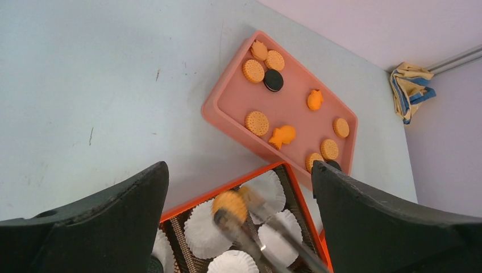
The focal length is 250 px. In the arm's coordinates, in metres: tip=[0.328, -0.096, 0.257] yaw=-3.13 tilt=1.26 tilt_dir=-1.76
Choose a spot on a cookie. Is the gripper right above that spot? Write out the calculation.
Cookie: pixel (256, 123)
Spot straight below the gripper: (152, 197)
Error right in the image ≈ 0.162 m
Error up in the image ≈ 0.135 m
Image right, in the arm's axes = (cos(yaw), sin(yaw)) = (cos(-3.13), sin(-3.13)) = (-1.000, -0.012)
Image up, in the arm's axes = (-sin(yaw), cos(yaw)) = (0.012, -1.000)
Move = error right × image right + error up × image up = 0.162 × (-1.000, -0.012) + 0.135 × (0.012, -1.000) = (-0.160, -0.137) m
New position = tip + move = (0.328, -0.096) + (-0.160, -0.137) = (0.168, -0.233) m
Distance to move = √((-0.160)² + (-0.137)²) = 0.211 m
Lined up (within 0.02 m)? 0.211 ≥ 0.02, so no
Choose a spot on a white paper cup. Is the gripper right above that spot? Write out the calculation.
White paper cup: pixel (233, 261)
Spot straight below the gripper: (152, 197)
Error right in the image ≈ 0.126 m
Error up in the image ≈ -0.092 m
Image right, in the arm's axes = (cos(yaw), sin(yaw)) = (cos(-3.13), sin(-3.13)) = (-1.000, -0.012)
Image up, in the arm's axes = (-sin(yaw), cos(yaw)) = (0.012, -1.000)
Move = error right × image right + error up × image up = 0.126 × (-1.000, -0.012) + (-0.092) × (0.012, -1.000) = (-0.127, 0.090) m
New position = tip + move = (0.328, -0.096) + (-0.127, 0.090) = (0.201, -0.006) m
Distance to move = √((-0.127)² + 0.090²) = 0.156 m
Lined up (within 0.02 m)? 0.156 ≥ 0.02, so no
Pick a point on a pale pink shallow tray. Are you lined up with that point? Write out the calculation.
Pale pink shallow tray: pixel (238, 96)
Spot straight below the gripper: (152, 197)
Error right in the image ≈ 0.130 m
Error up in the image ≈ 0.187 m
Image right, in the arm's axes = (cos(yaw), sin(yaw)) = (cos(-3.13), sin(-3.13)) = (-1.000, -0.012)
Image up, in the arm's axes = (-sin(yaw), cos(yaw)) = (0.012, -1.000)
Move = error right × image right + error up × image up = 0.130 × (-1.000, -0.012) + 0.187 × (0.012, -1.000) = (-0.128, -0.189) m
New position = tip + move = (0.328, -0.096) + (-0.128, -0.189) = (0.200, -0.285) m
Distance to move = √((-0.128)² + (-0.189)²) = 0.228 m
Lined up (within 0.02 m)? 0.228 ≥ 0.02, so no
